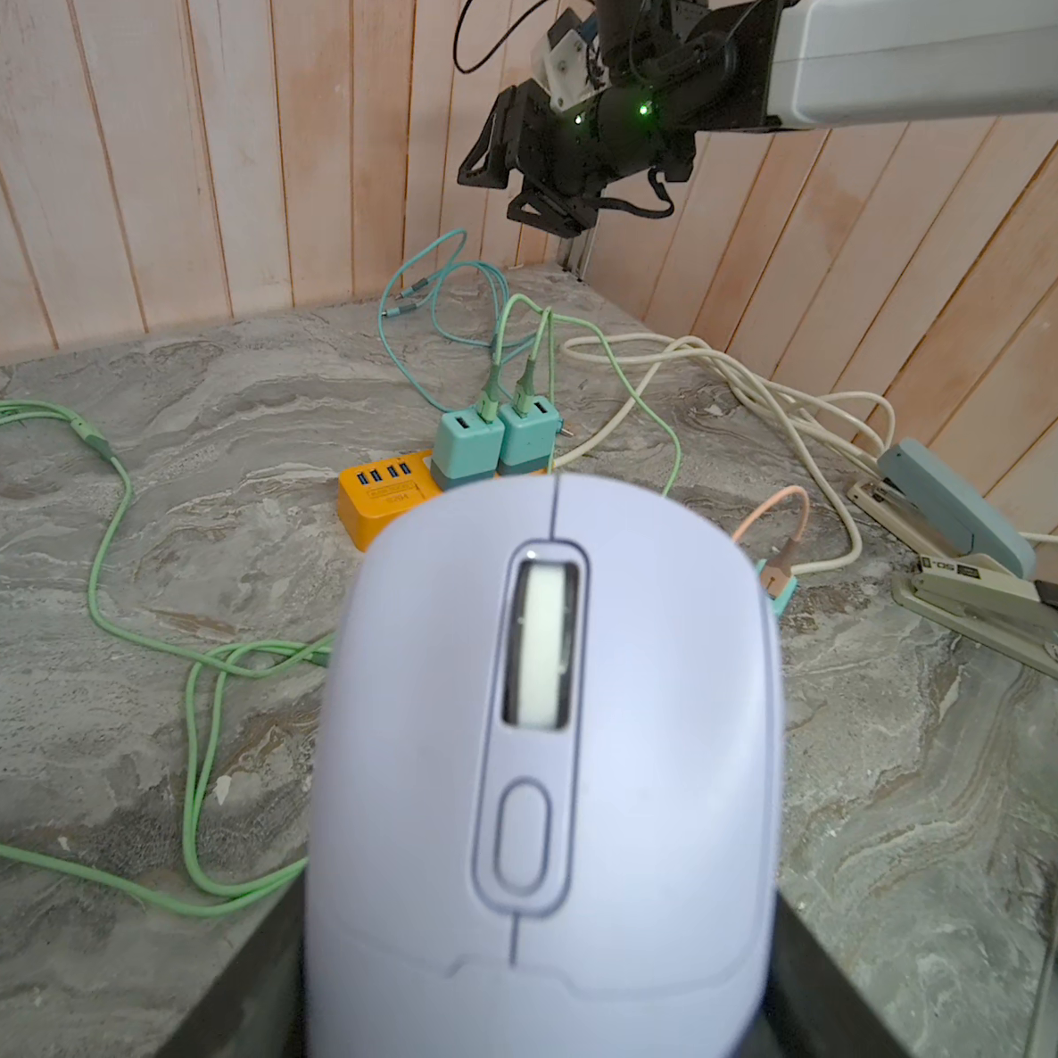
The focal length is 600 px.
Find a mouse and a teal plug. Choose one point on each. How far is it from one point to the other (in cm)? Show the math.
Mouse: pixel (549, 796), depth ≈ 5.9 cm
Teal plug: pixel (471, 439), depth ≈ 37.7 cm
Difference in the image plane ≈ 8.7 cm
Depth difference = 37.7 − 5.9 = 31.8 cm
Straight-line distance = √(difference in the image plane² + depth difference²) = √(8.7² + 31.8²) = 33.0 cm
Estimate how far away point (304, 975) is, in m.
0.074
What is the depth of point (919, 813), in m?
0.354
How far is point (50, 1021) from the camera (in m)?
0.216
